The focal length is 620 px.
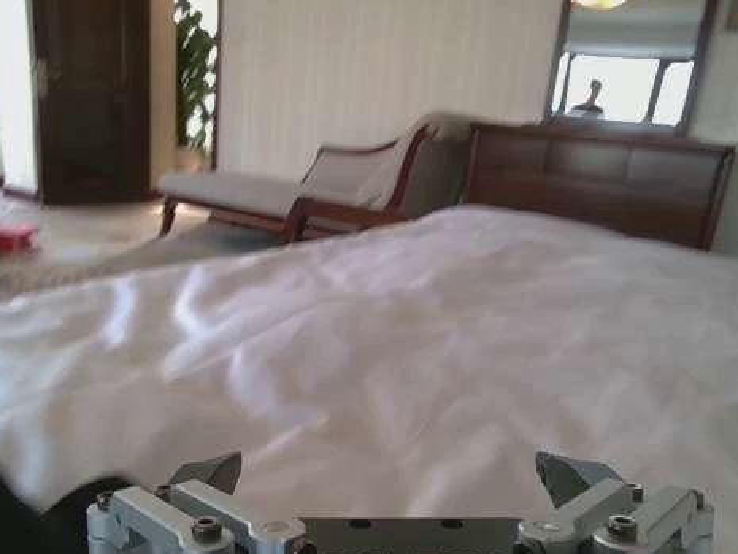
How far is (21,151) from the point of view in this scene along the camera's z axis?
14.693 feet

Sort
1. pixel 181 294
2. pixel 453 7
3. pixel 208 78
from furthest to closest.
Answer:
pixel 208 78 → pixel 453 7 → pixel 181 294

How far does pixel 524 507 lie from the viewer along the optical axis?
35.5 cm

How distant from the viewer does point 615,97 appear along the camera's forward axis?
10.454 feet

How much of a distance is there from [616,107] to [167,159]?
3.609 metres

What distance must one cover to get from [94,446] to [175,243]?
11.792 feet

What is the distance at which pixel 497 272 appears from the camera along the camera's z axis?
0.876 m

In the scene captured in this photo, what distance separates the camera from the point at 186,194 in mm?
3771

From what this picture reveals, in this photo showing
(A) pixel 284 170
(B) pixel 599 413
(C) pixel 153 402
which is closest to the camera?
(C) pixel 153 402

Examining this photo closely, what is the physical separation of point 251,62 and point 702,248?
10.160 ft

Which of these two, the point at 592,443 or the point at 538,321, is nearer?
the point at 592,443

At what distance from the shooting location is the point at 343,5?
3930mm

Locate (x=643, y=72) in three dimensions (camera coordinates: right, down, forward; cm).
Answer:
(133.7, -99.3, 310.4)

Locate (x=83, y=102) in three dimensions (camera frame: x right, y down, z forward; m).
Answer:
(-2.085, -1.270, 4.586)

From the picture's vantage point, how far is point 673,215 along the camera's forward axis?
271.6 centimetres

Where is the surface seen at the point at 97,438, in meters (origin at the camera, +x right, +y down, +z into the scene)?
(-0.152, 0.091, 0.339)

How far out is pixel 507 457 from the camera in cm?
40.3

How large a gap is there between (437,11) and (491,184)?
46.89 inches

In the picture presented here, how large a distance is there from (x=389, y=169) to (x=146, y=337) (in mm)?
2903

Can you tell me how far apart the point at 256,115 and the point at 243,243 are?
102.8cm

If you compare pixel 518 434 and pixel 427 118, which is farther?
pixel 427 118

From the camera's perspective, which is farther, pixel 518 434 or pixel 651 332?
pixel 651 332

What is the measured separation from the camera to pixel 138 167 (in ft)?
16.592
